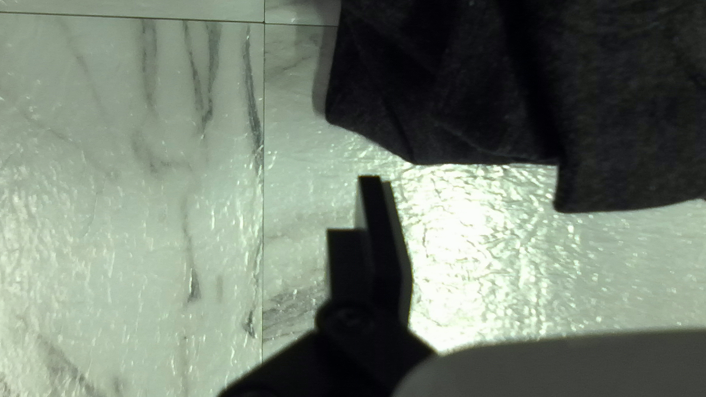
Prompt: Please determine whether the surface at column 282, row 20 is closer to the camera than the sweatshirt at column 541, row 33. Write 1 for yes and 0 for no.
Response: 0

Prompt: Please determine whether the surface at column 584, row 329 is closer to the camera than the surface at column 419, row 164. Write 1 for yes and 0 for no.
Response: 0

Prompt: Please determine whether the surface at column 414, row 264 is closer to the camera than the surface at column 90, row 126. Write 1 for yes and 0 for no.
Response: 0

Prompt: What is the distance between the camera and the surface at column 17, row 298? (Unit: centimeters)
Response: 23.5

